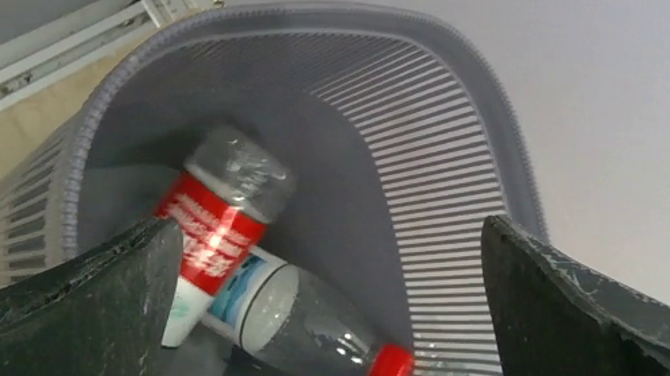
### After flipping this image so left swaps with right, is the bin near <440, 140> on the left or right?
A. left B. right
A.

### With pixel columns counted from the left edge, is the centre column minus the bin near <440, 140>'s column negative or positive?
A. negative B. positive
A.

